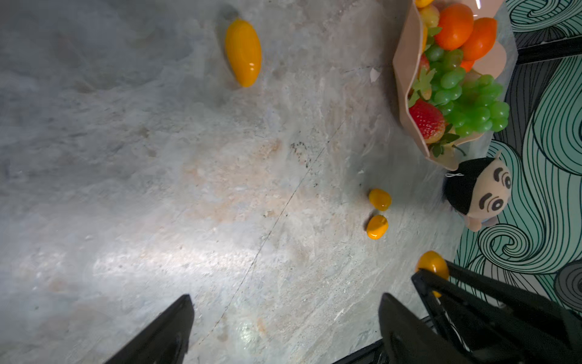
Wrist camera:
- 6 cm forward along the gripper axis — would that still leave it short of the longer yellow fruit near column 241, row 42? Answer yes or no.
= Yes
- the depth at the fruit bowl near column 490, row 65? [centimeters] Leave out the unit.
= 30.2
- Side of the small yellow-orange oval fruit near column 376, row 228 with respect to the end effector: left or right?
= right
- So how far away from us is the small yellow-orange oval fruit near column 376, row 228 in this picture? [centimeters] Leave out the unit.
= 29.0
- How far sideways must you move the gripper to be aligned with the longer yellow fruit near column 241, row 42? [centimeters] Leave out the unit. Count right as positive.
= -3.1
- need to line up on the fruit bowl, how much each way
[centimeters] Leave out the unit. Positive means right and down.
= (+30.2, -10.2)
